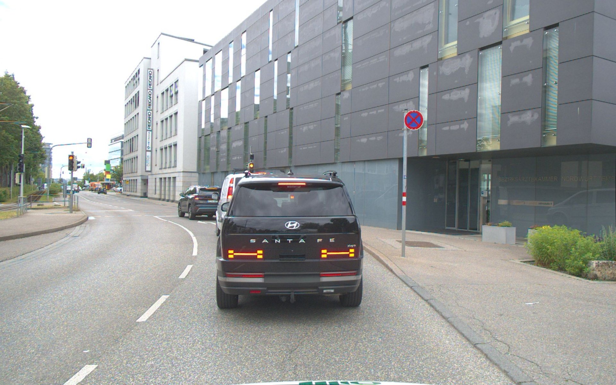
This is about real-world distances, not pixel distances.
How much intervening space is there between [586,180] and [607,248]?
20.0 ft

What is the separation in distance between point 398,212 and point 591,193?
6957 mm

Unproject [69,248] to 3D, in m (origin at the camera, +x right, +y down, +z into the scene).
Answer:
(-6.62, 1.54, 14.10)

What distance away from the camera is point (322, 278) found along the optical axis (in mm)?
5967

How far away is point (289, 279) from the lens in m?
6.02

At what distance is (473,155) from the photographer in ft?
60.7

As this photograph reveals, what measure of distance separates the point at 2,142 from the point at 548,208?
172 ft

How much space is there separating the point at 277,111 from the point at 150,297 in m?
25.2

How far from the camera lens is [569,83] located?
1387cm

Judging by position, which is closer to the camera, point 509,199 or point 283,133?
point 509,199

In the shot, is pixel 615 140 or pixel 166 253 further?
pixel 615 140

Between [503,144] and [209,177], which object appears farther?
[209,177]

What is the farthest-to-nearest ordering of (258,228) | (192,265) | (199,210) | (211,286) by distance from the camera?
(199,210) > (192,265) > (211,286) > (258,228)

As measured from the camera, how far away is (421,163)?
840 inches

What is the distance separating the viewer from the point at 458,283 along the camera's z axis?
8.35 metres

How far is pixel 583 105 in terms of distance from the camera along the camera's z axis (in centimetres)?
1350

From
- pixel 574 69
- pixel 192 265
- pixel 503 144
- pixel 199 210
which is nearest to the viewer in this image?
pixel 192 265

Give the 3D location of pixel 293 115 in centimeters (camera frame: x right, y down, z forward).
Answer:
(-117, -410, 3020)

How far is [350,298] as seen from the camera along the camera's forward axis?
6628 millimetres

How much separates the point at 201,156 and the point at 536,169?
3585 cm

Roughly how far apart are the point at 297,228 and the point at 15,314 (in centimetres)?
375

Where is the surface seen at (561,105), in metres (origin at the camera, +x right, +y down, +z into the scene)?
(6.74, -2.17, 14.04)

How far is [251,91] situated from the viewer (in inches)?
1427
